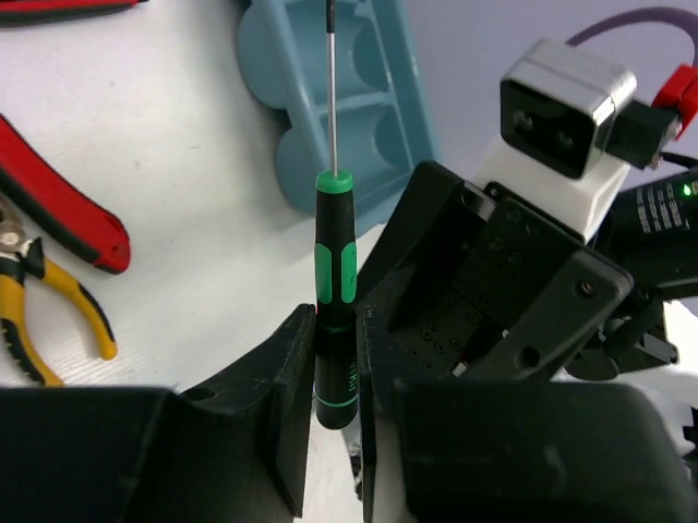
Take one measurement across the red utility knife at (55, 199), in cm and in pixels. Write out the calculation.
True size ≈ 3.2 cm
Endpoints: (36, 221), (69, 184)
Size in pixels = √((69 − 36)² + (221 − 184)²) = 50 px
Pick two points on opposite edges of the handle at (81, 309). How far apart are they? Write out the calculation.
True size ≈ 8.7 cm
Endpoints: (29, 248), (117, 350)
Size in pixels = √((117 − 29)² + (350 − 248)²) = 135 px
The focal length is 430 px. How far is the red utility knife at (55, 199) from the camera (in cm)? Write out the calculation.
Distance = focal length × true size ÷ size in pixels = 430 × 3.2 ÷ 50 = 27.5 cm
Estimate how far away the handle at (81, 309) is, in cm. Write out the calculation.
Distance = focal length × true size ÷ size in pixels = 430 × 8.7 ÷ 135 = 27.7 cm
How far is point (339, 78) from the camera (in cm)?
58.8
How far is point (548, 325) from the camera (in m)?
0.162
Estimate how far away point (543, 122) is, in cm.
16.3
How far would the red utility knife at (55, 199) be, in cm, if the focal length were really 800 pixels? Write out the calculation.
Distance = focal length × true size ÷ size in pixels = 800 × 3.2 ÷ 50 = 51.2 cm
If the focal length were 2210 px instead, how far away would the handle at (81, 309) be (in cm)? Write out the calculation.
Distance = focal length × true size ÷ size in pixels = 2210 × 8.7 ÷ 135 = 142.4 cm
